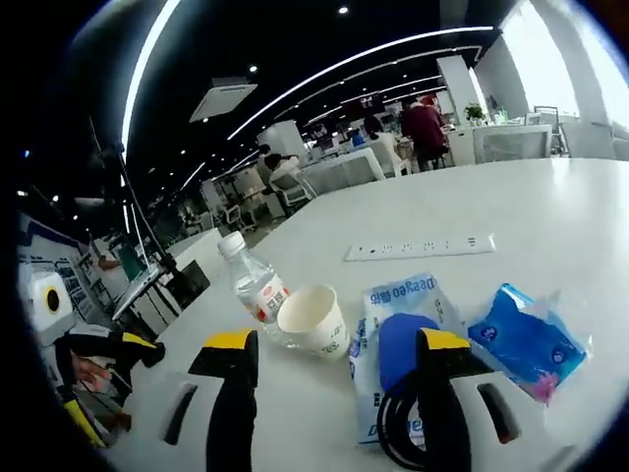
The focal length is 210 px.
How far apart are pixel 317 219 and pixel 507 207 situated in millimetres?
654

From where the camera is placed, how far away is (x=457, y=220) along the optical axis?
436mm

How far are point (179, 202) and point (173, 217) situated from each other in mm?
510

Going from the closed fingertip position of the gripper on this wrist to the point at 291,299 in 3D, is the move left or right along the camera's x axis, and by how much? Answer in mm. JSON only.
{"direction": "left", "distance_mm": 63}

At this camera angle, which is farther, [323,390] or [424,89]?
[424,89]

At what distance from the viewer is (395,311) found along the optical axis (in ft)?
0.897

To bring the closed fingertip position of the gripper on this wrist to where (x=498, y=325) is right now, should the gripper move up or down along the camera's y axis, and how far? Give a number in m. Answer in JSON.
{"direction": "down", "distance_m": 0.031}

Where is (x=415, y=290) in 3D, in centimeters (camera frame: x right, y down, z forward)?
(12.4, 7.7, 28.1)

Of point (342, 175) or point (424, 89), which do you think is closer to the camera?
point (342, 175)

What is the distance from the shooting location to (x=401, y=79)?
4.153 metres

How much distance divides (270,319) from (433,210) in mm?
490

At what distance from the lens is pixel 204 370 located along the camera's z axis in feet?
0.202

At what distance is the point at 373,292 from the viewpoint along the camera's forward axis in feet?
1.028

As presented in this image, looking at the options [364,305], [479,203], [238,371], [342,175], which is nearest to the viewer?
[238,371]

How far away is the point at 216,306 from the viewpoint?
487 millimetres

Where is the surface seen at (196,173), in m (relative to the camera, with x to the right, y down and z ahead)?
(-4.142, -1.996, 5.180)

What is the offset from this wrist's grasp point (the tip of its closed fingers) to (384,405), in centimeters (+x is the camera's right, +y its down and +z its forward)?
(4.2, 11.0, 2.4)

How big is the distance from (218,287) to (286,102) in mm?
5594

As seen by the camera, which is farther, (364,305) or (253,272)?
(364,305)

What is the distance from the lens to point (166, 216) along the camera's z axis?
4332mm

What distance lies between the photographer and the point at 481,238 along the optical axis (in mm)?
346

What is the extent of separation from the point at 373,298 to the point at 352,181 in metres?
0.937

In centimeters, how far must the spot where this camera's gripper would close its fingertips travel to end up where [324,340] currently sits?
11.2

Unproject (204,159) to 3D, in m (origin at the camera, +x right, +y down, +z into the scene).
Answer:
(-3.808, -2.380, 5.116)

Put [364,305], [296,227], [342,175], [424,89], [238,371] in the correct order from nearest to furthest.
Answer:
1. [238,371]
2. [364,305]
3. [296,227]
4. [342,175]
5. [424,89]

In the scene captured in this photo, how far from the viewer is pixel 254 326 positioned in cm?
36.8

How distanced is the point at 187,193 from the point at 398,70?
6.882m
